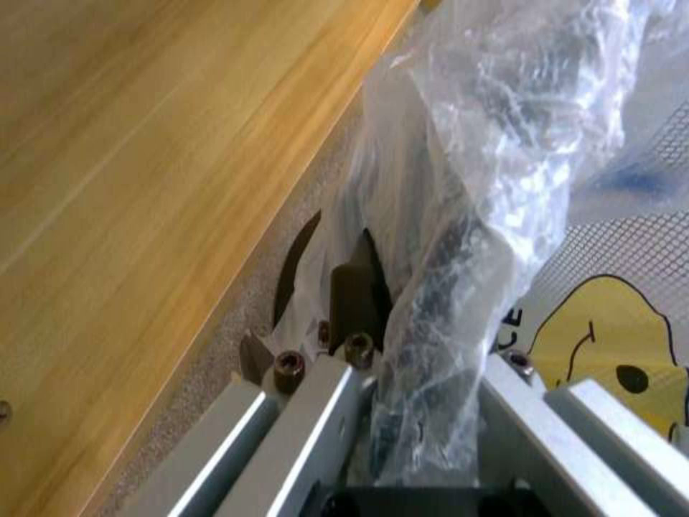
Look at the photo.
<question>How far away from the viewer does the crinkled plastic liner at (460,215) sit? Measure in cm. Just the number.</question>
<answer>9.0</answer>
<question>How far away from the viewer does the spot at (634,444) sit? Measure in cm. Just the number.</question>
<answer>7.0</answer>
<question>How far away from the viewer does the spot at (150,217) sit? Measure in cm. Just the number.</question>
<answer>28.4</answer>
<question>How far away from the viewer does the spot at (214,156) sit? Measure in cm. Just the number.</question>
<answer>31.3</answer>
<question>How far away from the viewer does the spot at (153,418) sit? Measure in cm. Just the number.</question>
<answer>29.7</answer>
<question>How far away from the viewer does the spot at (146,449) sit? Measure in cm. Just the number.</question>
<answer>32.8</answer>
